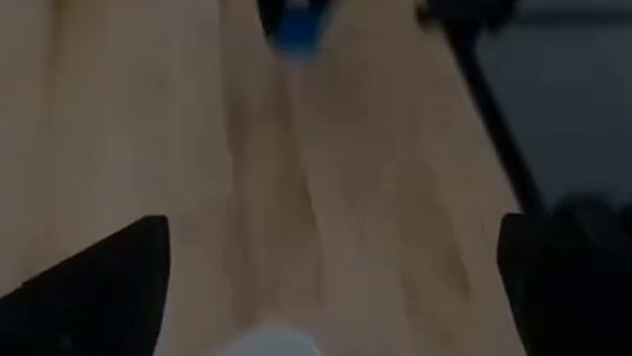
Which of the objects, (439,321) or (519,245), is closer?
(519,245)

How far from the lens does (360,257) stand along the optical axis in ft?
1.25

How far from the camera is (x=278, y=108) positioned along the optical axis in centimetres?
43.6

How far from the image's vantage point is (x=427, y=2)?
1.735 ft

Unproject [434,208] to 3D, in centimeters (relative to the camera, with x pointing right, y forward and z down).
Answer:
(8.3, 40.9, 2.1)

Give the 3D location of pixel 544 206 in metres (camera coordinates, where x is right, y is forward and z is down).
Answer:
(0.162, 0.418, 0.020)

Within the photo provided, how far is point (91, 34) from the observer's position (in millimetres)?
450

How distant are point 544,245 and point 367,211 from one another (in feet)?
1.00

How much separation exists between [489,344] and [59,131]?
1.048ft

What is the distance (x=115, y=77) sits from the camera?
43.1 centimetres

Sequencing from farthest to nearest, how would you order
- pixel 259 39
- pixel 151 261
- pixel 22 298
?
pixel 259 39
pixel 151 261
pixel 22 298

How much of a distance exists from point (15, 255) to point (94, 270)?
12.17 inches

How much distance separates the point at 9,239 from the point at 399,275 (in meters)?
0.25

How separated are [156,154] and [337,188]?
0.13m

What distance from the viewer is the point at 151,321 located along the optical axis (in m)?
0.10

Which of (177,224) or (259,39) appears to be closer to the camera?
(177,224)

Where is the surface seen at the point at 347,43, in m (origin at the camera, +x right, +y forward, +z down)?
(0.027, 0.486, -0.115)

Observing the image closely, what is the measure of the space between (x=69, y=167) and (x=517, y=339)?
31.1 centimetres

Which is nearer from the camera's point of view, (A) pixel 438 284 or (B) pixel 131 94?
(A) pixel 438 284

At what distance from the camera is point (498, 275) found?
0.39 meters

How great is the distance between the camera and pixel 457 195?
1.370 ft

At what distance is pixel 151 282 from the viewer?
9.5 centimetres

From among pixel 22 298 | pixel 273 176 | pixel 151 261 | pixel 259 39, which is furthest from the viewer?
pixel 259 39
